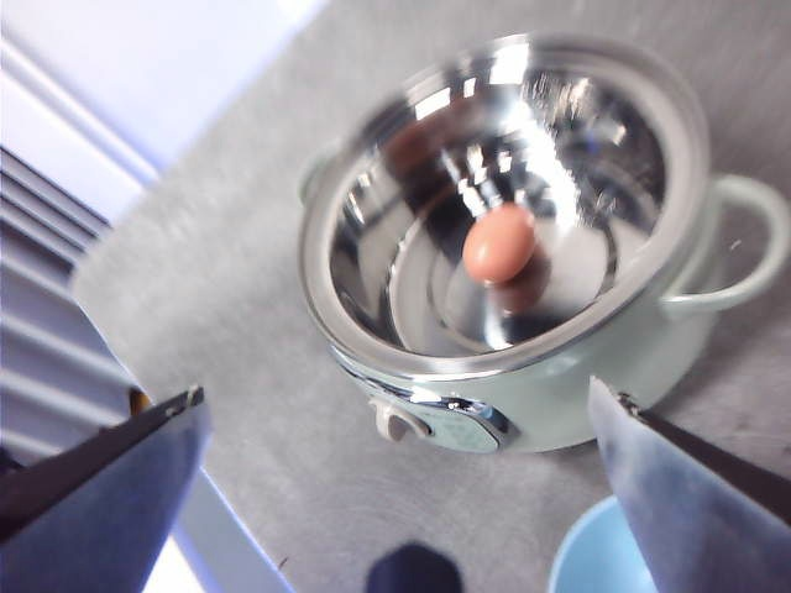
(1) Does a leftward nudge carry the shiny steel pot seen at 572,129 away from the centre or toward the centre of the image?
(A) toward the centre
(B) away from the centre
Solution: A
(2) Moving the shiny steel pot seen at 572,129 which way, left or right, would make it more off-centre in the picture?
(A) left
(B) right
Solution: B
